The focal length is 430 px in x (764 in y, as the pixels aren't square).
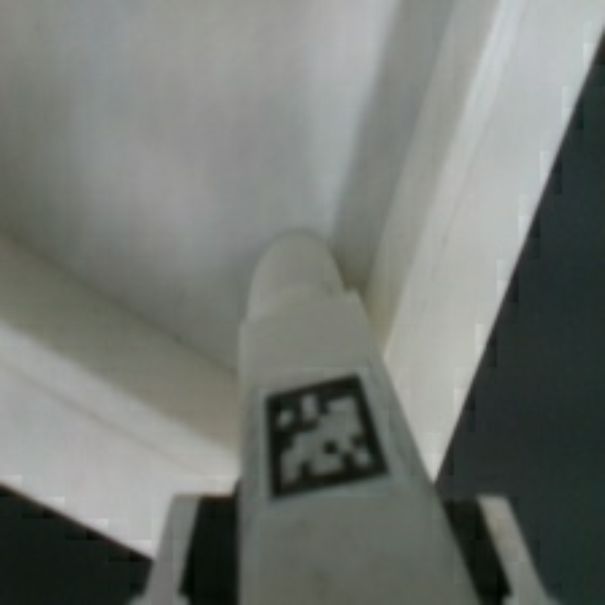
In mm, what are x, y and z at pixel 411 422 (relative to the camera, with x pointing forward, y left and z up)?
(124, -31, -20)

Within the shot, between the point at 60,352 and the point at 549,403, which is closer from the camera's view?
the point at 60,352

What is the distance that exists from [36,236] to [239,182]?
0.202ft

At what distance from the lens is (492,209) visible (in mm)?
112

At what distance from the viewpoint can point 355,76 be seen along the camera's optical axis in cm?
12.8

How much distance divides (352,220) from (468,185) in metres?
0.038

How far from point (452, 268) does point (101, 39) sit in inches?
4.06

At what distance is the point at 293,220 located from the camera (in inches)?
5.34

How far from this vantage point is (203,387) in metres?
0.135

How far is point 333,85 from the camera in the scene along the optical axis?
128 mm

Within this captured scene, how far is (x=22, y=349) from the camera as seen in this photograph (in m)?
0.111

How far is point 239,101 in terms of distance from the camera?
0.415 feet

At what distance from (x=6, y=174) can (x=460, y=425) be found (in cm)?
15.7

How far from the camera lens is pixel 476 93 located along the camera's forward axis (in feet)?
0.346

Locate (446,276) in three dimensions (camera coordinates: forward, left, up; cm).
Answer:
(11.5, -3.8, 0.3)

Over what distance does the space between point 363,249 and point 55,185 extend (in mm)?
94

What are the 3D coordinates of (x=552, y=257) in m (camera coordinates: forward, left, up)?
(0.149, -0.085, 0.008)

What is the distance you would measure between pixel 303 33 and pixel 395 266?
1.82 inches

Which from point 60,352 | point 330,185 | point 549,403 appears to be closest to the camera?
point 60,352

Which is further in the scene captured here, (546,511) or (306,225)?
(546,511)

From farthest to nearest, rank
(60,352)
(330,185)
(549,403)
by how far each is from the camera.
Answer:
(549,403), (330,185), (60,352)

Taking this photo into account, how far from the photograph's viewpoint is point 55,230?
12.9cm

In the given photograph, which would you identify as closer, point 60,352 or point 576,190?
point 60,352
